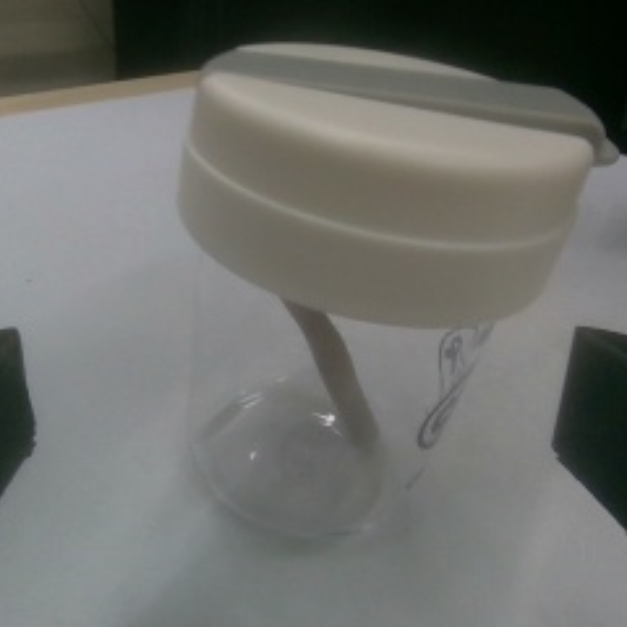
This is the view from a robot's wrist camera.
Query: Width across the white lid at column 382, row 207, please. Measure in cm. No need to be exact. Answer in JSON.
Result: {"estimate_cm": 4}
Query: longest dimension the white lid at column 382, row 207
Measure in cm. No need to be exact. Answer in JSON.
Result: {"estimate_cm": 7}
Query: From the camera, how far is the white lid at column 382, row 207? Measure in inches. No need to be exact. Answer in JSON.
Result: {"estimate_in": 4}
